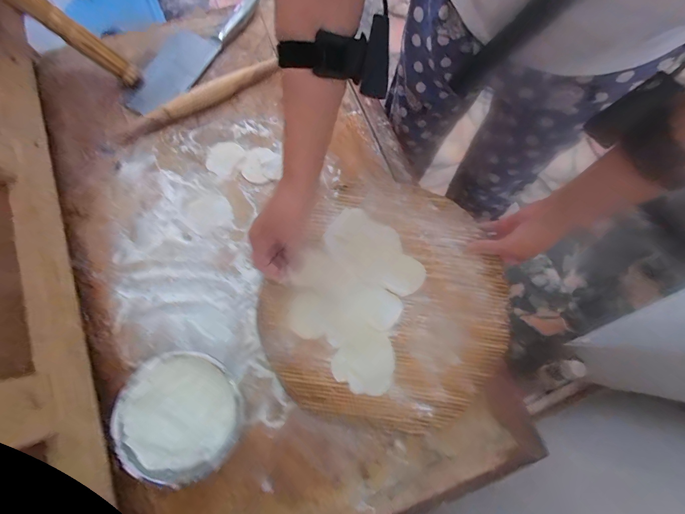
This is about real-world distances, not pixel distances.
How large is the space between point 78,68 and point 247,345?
568 mm

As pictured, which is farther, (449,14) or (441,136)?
(441,136)

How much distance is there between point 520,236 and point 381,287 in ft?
0.650

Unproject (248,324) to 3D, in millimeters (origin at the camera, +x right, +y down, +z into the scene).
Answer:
(-134, 96, 444)

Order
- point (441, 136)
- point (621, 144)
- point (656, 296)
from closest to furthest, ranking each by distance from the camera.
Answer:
point (621, 144) → point (441, 136) → point (656, 296)

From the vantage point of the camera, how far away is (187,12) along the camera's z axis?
1.389 meters

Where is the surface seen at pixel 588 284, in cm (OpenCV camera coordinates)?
(87.0, 9.7, 110.7)

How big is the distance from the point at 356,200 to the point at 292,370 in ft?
0.878

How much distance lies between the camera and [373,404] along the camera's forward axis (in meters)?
0.416

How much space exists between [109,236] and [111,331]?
0.141m

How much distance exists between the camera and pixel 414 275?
46.0cm

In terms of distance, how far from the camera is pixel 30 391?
12.38 inches

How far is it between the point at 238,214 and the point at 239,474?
0.357 metres

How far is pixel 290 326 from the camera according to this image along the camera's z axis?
43.3cm

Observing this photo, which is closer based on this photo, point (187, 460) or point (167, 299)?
point (187, 460)

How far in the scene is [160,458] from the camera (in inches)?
14.53

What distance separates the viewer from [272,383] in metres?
0.426

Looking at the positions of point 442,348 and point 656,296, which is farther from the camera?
point 656,296

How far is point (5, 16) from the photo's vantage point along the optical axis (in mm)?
476

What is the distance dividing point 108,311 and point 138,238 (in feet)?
0.371

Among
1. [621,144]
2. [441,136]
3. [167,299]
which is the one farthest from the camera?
[441,136]

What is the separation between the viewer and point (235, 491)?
0.396 metres

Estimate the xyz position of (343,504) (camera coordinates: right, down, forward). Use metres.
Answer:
(0.001, 0.316, 0.399)
